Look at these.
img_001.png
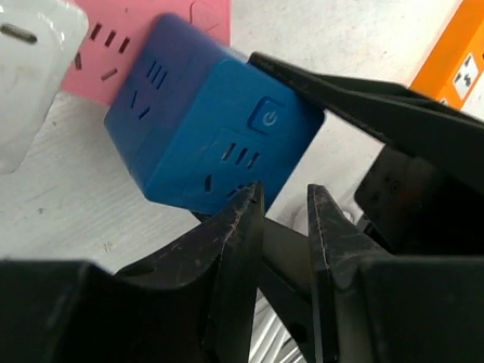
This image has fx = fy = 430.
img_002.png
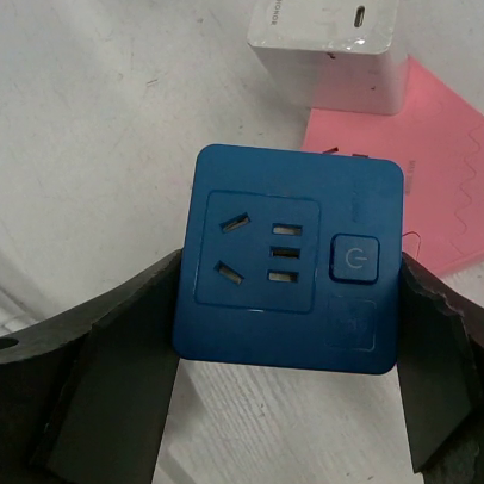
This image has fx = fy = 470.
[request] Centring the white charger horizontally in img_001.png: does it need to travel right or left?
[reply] right
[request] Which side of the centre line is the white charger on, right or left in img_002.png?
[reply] right
